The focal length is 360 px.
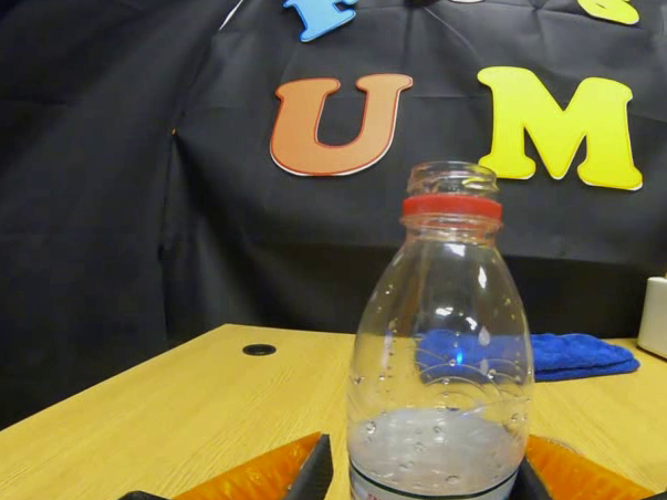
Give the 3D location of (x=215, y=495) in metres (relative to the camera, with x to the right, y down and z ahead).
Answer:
(-0.047, 0.088, 0.085)

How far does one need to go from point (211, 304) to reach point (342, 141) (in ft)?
1.490

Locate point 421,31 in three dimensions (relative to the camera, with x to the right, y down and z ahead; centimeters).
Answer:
(15.9, -58.9, 65.5)

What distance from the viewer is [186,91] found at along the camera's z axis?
0.716m

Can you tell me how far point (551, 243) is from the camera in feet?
1.732

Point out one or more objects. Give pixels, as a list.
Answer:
- water bottle (438,408)

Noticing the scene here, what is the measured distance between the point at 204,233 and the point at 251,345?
0.308 meters

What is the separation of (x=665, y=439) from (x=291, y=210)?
2.209 ft

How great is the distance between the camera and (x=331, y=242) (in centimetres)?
63.3

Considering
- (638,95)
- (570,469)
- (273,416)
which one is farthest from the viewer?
(638,95)

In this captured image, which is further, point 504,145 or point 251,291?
point 251,291

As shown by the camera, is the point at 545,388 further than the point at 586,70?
No

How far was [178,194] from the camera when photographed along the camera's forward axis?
69.9 centimetres

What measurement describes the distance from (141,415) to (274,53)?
0.855 metres

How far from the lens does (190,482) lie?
0.600ft

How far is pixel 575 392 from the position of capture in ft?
0.999

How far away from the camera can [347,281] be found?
0.628 m

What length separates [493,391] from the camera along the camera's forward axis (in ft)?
0.270
